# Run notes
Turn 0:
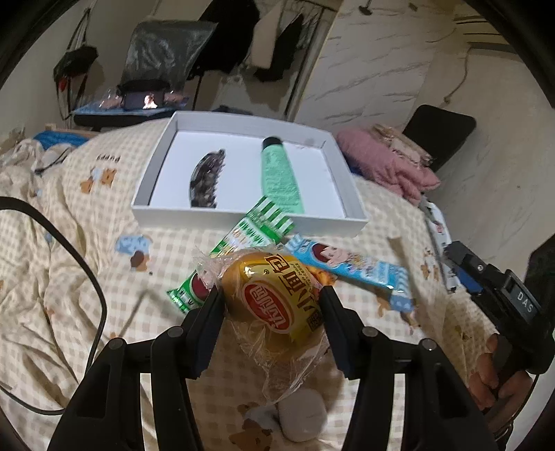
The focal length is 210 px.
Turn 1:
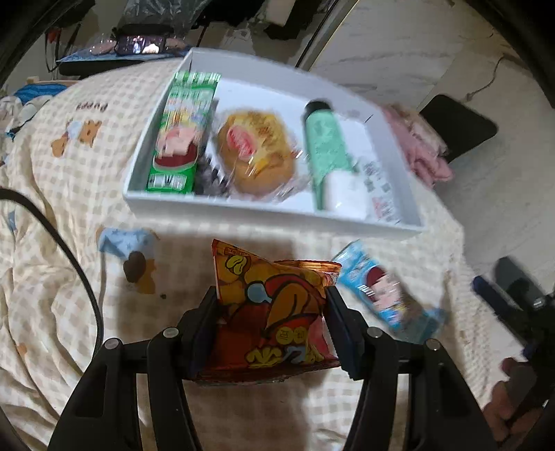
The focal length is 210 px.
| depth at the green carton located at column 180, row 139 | 124 mm |
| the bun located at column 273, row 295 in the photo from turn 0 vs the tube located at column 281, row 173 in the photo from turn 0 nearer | the bun |
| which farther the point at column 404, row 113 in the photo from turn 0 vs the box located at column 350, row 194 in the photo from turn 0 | the point at column 404, row 113 in the photo from turn 0 |
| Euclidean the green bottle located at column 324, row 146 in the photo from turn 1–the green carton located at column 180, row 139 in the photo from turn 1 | 131 mm |
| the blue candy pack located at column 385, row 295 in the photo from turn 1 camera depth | 156 mm |
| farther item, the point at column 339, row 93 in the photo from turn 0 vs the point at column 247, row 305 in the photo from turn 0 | the point at column 339, row 93 in the photo from turn 0 |
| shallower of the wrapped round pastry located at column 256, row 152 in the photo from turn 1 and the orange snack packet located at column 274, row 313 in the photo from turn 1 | the orange snack packet |
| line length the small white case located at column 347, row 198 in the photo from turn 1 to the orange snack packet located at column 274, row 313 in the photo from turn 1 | 112 mm |
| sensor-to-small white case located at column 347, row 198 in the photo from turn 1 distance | 162 mm |
